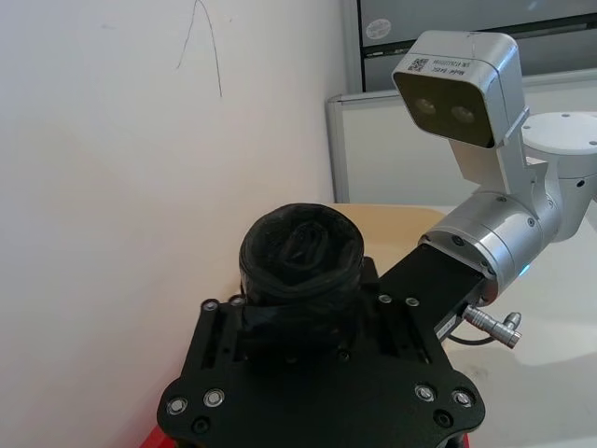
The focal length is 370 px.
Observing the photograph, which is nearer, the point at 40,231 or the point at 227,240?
the point at 40,231

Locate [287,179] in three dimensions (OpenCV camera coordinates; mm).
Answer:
(-18, -83, 670)

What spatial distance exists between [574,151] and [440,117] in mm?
120

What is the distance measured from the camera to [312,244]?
128mm

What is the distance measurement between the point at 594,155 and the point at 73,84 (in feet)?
1.16

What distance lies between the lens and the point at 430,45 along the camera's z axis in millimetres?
159

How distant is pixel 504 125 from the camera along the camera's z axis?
161 millimetres

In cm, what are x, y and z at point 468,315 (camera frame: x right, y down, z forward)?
(9.1, 4.8, 19.4)

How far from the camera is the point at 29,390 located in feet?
0.80

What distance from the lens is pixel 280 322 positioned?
0.12 metres

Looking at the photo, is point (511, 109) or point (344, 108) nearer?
point (511, 109)

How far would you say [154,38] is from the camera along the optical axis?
13.12 inches

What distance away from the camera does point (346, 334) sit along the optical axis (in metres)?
0.13

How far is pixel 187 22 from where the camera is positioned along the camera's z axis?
0.38 m

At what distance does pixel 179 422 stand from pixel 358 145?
2.895 feet

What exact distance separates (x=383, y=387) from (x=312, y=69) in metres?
0.78

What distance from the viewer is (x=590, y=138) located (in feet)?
0.78

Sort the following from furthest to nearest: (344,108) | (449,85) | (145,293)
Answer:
(344,108) → (145,293) → (449,85)

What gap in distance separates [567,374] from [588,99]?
24.17 inches

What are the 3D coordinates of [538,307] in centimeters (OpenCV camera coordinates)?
(32.1, 10.9, 48.4)

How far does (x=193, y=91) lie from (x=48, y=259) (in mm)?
228

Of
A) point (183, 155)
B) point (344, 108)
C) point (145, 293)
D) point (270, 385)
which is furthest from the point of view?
point (344, 108)

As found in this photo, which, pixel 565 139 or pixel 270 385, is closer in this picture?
pixel 270 385
